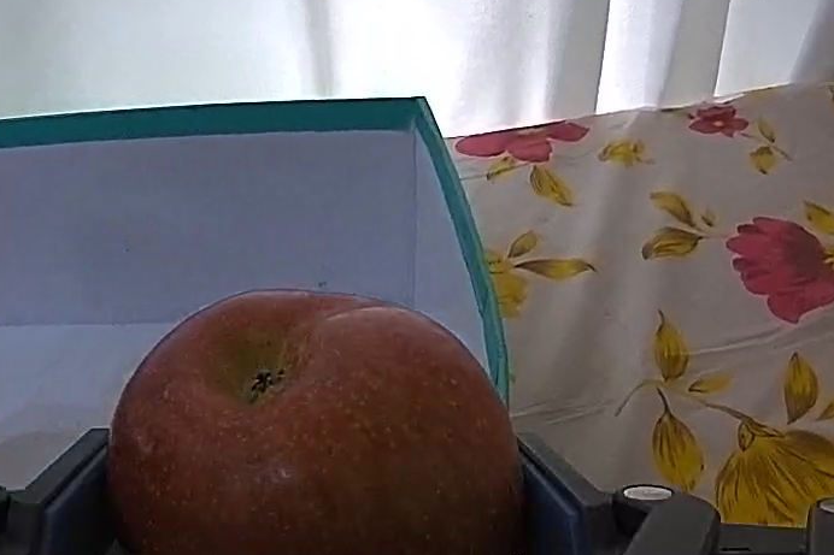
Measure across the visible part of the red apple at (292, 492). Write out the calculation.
Real size ~ 5.0 cm
Edges: (110, 492), (520, 492)
Size in the image = 520 - 110 = 410 px
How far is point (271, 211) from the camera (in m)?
0.38
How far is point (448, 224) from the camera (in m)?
0.30
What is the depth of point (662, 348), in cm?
37.2
